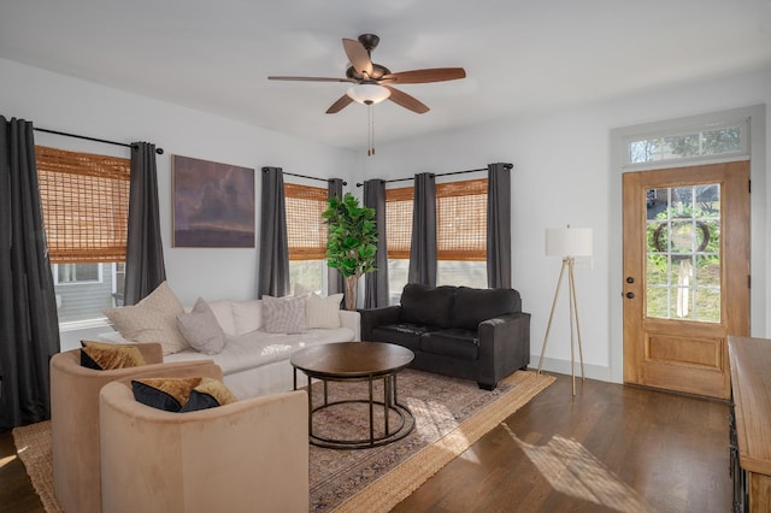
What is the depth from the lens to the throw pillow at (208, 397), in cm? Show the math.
Opposite edges: (180, 411), (236, 398)
True size parallel to the image plane ≈ 22.1 cm
Apparent size = √((236 − 180)² + (411 − 398)²) = 57 px
Focal length ≈ 430 px
Distance = focal length × true size ÷ apparent size = 430 × 22.1 ÷ 57 = 166.7 cm
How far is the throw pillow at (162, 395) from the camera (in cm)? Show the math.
Opposite edges: (130, 381), (200, 381)
True size parallel to the image plane ≈ 27.9 cm
Apparent size = 200 − 130 = 70 px
Distance = focal length × true size ÷ apparent size = 430 × 27.9 ÷ 70 = 171.4 cm
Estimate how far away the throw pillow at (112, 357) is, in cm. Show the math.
Opposite edges: (79, 354), (145, 360)
True size parallel to the image plane ≈ 35.1 cm
Apparent size = √((145 − 79)² + (360 − 354)²) = 66 px
Distance = focal length × true size ÷ apparent size = 430 × 35.1 ÷ 66 = 228.7 cm
